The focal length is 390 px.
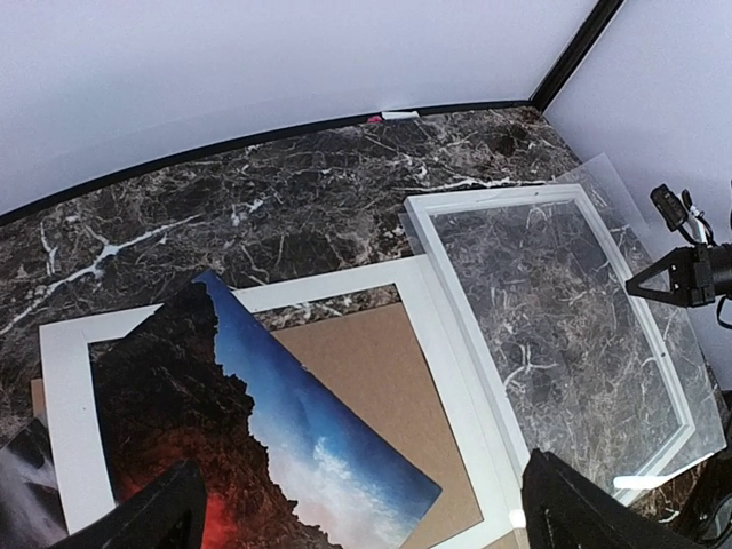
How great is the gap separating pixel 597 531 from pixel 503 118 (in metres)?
0.678

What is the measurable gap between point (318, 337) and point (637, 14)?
760 millimetres

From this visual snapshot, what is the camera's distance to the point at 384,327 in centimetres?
37.4

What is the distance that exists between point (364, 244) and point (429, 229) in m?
0.080

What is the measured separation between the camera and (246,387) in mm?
315

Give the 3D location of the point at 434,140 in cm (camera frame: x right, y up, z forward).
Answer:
(11.0, 19.3, 52.9)

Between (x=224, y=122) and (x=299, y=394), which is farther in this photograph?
(x=224, y=122)

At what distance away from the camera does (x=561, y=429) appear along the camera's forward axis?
0.368m

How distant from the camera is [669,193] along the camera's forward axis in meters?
0.350

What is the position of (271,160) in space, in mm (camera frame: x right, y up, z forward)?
(-99, 134, 438)

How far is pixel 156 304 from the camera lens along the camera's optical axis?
0.328m

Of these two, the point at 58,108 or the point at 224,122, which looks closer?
the point at 58,108

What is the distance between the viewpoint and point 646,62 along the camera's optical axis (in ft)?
1.625

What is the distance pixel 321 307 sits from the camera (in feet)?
1.212

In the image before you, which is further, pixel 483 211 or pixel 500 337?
pixel 483 211

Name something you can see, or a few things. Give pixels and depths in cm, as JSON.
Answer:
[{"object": "white mat board", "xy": [63, 424], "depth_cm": 25.3}]

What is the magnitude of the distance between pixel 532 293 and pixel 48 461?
535 mm

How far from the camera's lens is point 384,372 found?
0.353 metres
